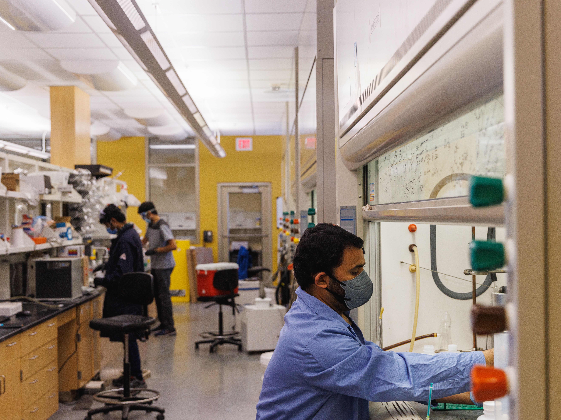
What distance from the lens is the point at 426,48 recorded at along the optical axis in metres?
0.84

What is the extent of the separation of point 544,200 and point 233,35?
15.5 ft

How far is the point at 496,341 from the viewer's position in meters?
1.09

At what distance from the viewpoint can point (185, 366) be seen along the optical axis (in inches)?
204

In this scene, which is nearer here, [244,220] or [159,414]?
[159,414]

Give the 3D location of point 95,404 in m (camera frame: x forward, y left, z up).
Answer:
(4.13, 1.58, -1.66)

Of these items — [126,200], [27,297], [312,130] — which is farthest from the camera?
[126,200]

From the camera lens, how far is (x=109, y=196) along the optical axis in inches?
242

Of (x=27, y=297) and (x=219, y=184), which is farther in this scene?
(x=219, y=184)

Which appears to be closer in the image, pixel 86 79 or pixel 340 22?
pixel 340 22

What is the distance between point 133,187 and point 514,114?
9.99 meters

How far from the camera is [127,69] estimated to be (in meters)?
5.65

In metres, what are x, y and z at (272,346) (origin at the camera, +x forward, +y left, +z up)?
(5.49, 0.09, -1.55)

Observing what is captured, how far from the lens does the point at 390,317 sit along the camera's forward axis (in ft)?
6.34

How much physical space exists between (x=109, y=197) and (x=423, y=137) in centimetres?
559

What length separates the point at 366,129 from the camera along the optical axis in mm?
1310

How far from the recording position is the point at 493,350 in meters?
1.18

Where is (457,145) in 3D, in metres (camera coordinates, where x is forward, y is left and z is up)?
(0.89, -0.32, 0.12)

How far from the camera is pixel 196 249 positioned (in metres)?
9.49

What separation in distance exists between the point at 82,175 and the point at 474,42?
5.29 metres

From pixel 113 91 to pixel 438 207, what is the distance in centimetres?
605

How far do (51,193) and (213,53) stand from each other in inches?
88.9

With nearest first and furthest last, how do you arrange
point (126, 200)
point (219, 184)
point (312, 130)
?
point (312, 130) < point (126, 200) < point (219, 184)
